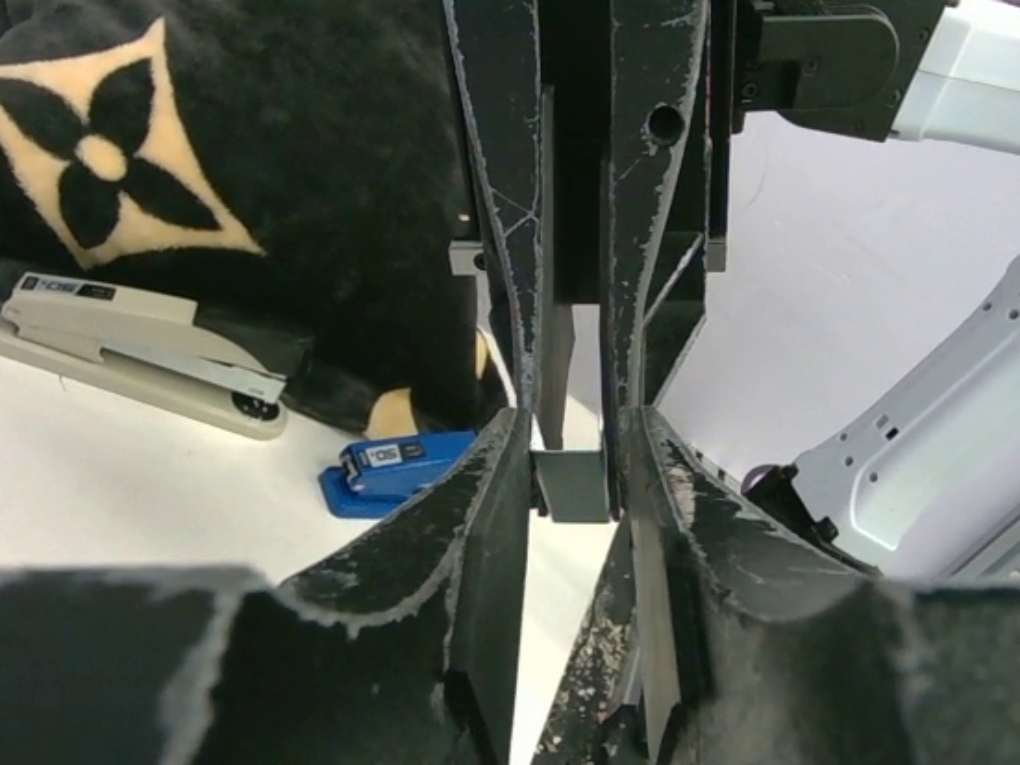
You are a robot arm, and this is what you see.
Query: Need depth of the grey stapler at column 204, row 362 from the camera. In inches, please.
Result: approximately 16.9 in
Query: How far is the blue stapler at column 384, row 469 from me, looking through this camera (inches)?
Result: approximately 17.8 in
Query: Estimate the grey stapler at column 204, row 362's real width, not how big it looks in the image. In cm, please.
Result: approximately 5.7 cm
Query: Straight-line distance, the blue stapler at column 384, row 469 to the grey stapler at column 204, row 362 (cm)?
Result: approximately 11.3 cm
